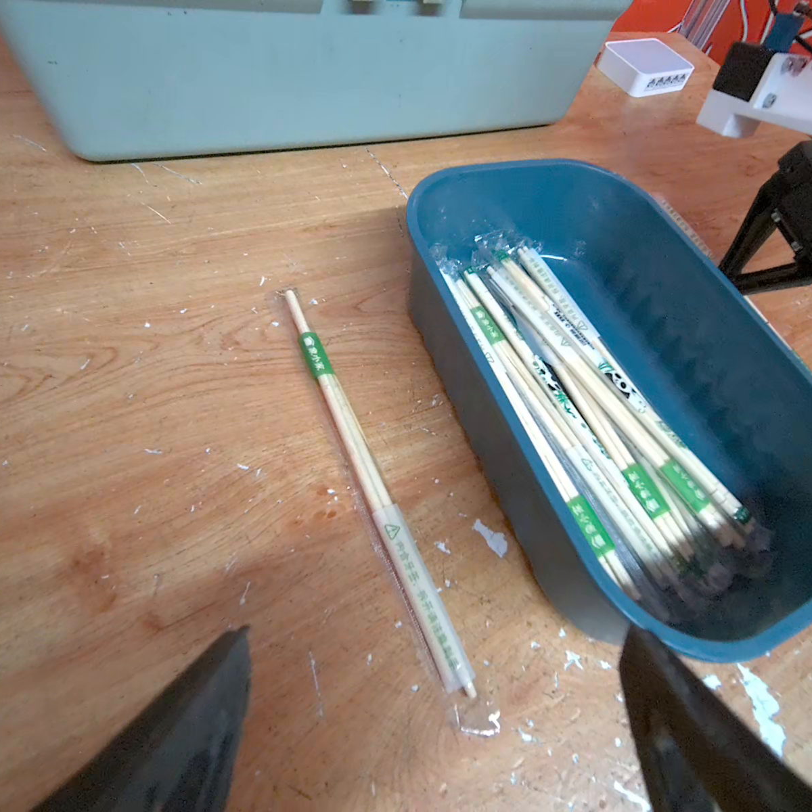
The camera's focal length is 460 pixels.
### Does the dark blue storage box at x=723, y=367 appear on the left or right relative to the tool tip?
Right.

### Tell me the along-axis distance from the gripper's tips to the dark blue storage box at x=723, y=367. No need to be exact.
Roughly 0.17 m.

